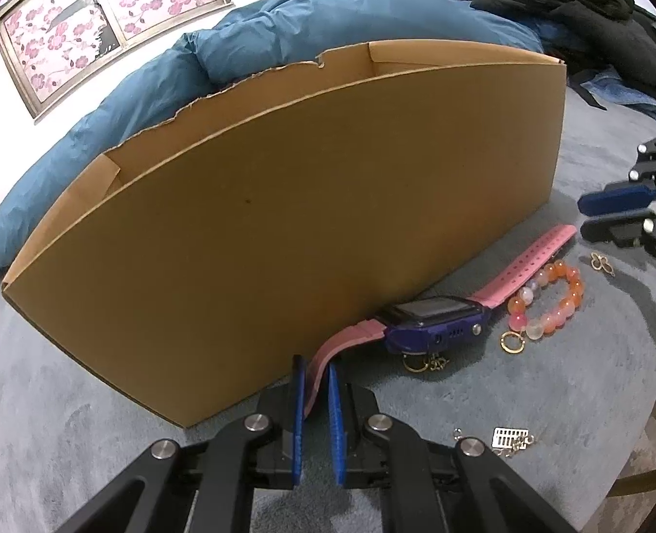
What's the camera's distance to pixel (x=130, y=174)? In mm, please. approximately 208 mm
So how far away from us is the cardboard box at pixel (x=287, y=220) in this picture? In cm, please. approximately 8.2 cm
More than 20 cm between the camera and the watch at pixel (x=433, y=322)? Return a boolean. false
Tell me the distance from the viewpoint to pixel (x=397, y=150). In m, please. approximately 0.088 m
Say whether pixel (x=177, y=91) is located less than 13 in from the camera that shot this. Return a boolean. false
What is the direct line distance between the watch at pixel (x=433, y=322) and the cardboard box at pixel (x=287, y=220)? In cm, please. approximately 7.2 cm
